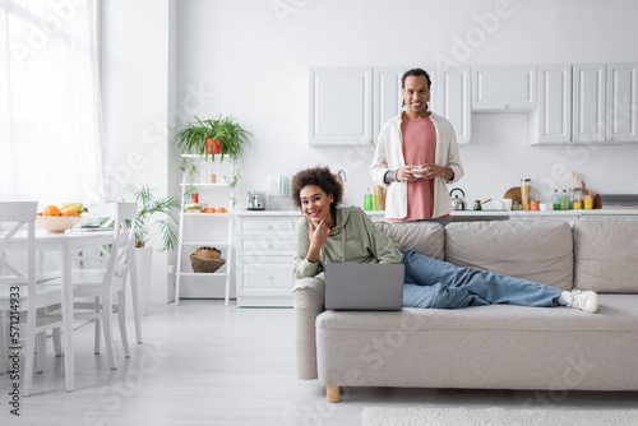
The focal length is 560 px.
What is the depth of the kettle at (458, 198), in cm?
510.9
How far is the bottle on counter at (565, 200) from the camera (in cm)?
514.1
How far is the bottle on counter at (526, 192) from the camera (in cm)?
525.0
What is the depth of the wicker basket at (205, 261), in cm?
527.0
